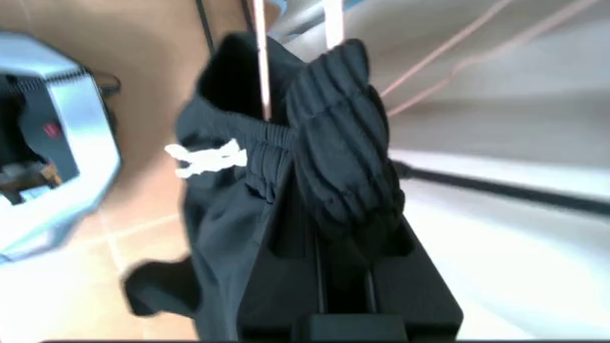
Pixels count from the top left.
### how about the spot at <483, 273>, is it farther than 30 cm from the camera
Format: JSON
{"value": true}

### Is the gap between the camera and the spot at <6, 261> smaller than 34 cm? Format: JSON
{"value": false}

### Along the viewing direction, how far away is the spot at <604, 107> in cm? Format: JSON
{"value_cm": 44.7}

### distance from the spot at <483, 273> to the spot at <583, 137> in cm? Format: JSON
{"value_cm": 34.9}

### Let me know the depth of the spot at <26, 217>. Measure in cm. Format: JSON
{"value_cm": 81.4}

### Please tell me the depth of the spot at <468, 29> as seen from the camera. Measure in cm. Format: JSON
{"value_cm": 58.5}

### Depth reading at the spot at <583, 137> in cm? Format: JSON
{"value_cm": 46.7}

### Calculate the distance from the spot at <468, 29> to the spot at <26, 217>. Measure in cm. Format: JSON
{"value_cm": 110.8}

